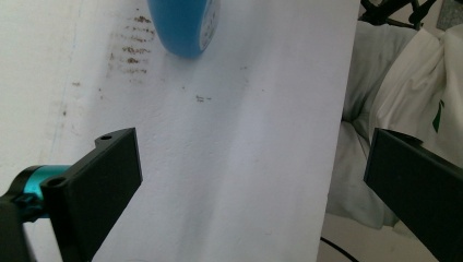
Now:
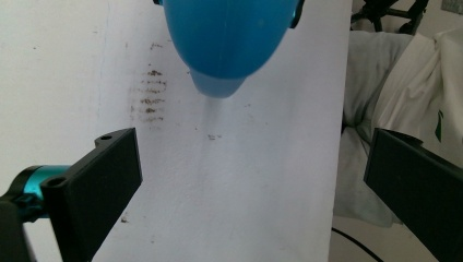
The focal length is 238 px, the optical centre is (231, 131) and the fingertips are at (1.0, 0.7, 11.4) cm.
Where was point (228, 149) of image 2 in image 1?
[218, 114]
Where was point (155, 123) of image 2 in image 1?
[137, 76]
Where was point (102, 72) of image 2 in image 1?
[81, 10]
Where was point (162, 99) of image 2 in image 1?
[147, 50]
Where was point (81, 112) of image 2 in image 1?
[50, 53]
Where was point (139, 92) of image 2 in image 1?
[122, 38]
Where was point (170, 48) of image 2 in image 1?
out of view
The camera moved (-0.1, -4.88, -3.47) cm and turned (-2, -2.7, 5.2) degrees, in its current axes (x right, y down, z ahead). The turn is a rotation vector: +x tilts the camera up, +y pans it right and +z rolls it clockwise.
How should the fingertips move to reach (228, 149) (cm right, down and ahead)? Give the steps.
Match in image 1: (218, 114)
Lens distortion: small
Without the rotation = (218, 114) rotated by (2, 2.7, -5.2) degrees = (227, 106)
Shift in y = 106 - 149 = -43 px
Pixels from centre = 106 - 131 = -25 px
Depth = (focal length · move down - pixels from centre · move ahead) / shift = (238 · (-4.88) - (-25) · (-3.47)) / (-43) = (-1161.44 - 86.75) / (-43) = -1248.19 / (-43) = 29.0 cm
Right of the camera = (x - centre x) · depth / focal length = (228 - 231) · 29.0 / 238 = -0.4 cm
Down from the camera = (y - centre y) · depth / focal length = (149 - 131) · 29.0 / 238 = 2.2 cm
From the fingertips = (right, down, depth) - fingertips = (-0.4, 2.2, 29.0) - (1.0, 0.7, 11.4) = (-1.4, 1.5, 17.6) cm
If I closed now, would that point be between the fingertips? no
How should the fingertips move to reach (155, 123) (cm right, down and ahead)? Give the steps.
Match in image 1: (137, 76)
Lens distortion: small
Without the rotation = (137, 76) rotated by (2, 2.7, -5.2) degrees = (144, 76)
Shift in y = 76 - 123 = -47 px
Pixels from centre = 76 - 131 = -55 px
Depth = (focal length · move down - pixels from centre · move ahead) / shift = (238 · (-4.88) - (-55) · (-3.47)) / (-47) = (-1161.44 - 190.85) / (-47) = -1352.29 / (-47) = 28.8 cm
Right of the camera = (x - centre x) · depth / focal length = (155 - 231) · 28.8 / 238 = -9.2 cm
Down from the camera = (y - centre y) · depth / focal length = (123 - 131) · 28.8 / 238 = -1.0 cm
From the fingertips = (right, down, depth) - fingertips = (-9.2, -1.0, 28.8) - (1.0, 0.7, 11.4) = (-10.2, -1.7, 17.4) cm
If I closed now, would that point be between the fingertips? no
